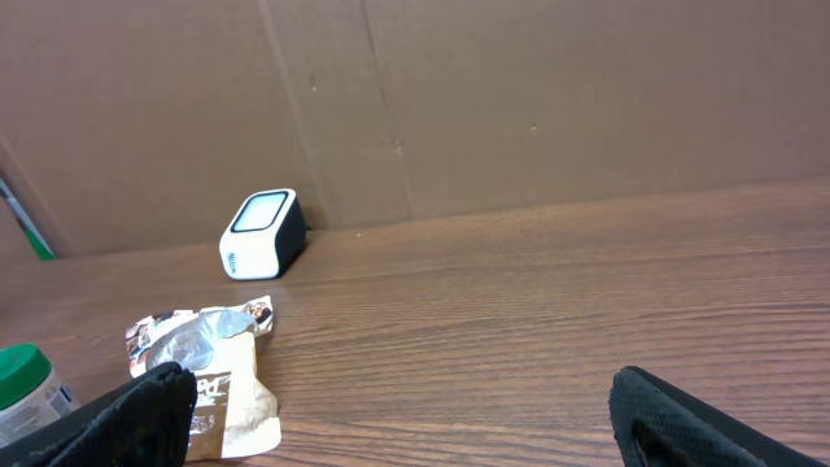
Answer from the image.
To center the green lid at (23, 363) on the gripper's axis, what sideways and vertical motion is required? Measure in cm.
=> left: 32.2, down: 17.2
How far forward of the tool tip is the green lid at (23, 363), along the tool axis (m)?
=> 0.195
